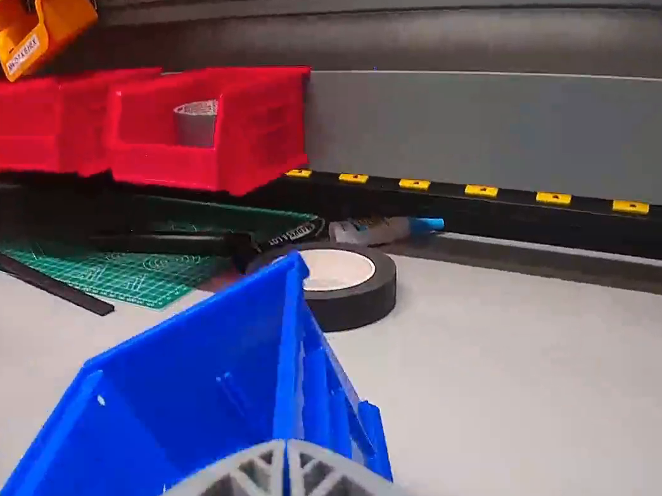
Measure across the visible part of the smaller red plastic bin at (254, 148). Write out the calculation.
Actual size ≈ 15.3 cm
Edges: (108, 132), (304, 130)
Size in pixels = √((304 − 108)² + (132 − 130)²) = 196 px
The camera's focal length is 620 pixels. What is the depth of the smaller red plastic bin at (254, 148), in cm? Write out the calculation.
Depth = focal length × actual size ÷ size in pixels = 620 × 15.3 ÷ 196 = 48.4 cm
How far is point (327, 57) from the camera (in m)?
0.539
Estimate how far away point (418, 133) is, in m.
0.461
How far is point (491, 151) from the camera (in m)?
0.437
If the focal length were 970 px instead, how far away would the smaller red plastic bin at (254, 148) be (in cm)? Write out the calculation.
Depth = focal length × actual size ÷ size in pixels = 970 × 15.3 ÷ 196 = 75.7 cm
